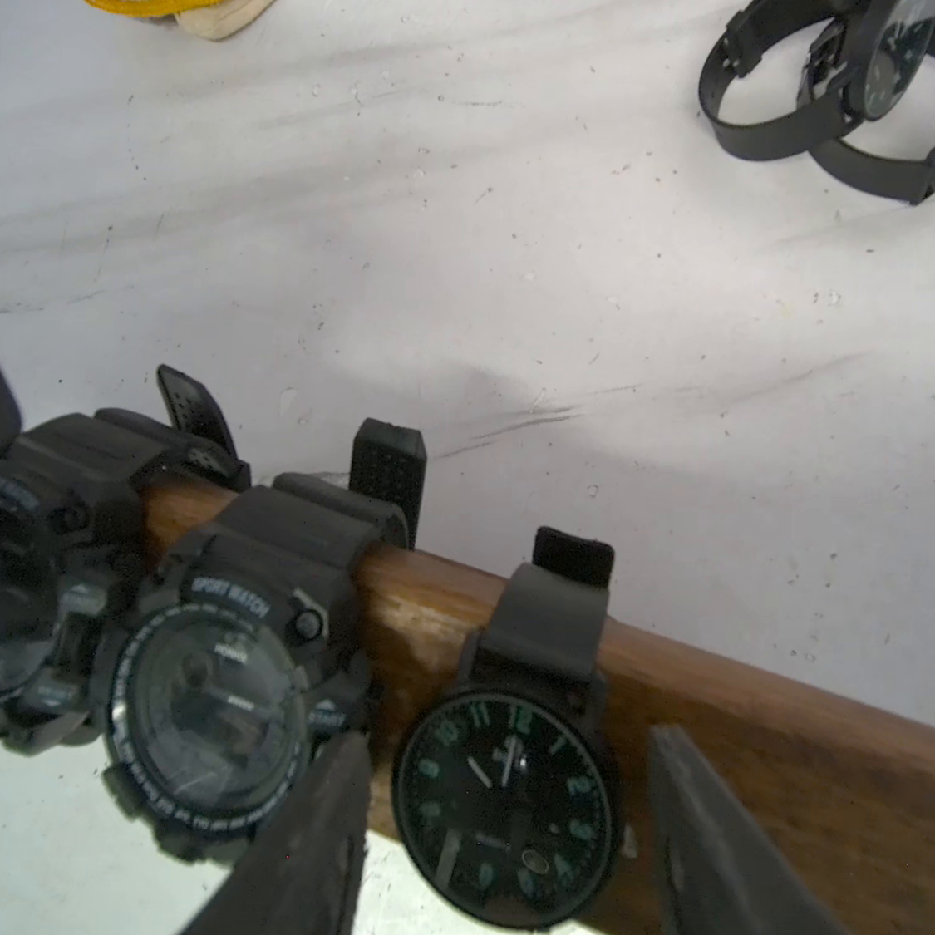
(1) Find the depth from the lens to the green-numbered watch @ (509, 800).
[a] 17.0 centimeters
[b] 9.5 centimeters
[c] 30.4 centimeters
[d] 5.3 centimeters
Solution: b
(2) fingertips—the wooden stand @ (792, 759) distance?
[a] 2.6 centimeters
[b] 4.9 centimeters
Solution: b
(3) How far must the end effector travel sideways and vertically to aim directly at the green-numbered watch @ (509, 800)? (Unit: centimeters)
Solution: 0.1 centimeters to the right / 0.6 centimeters down
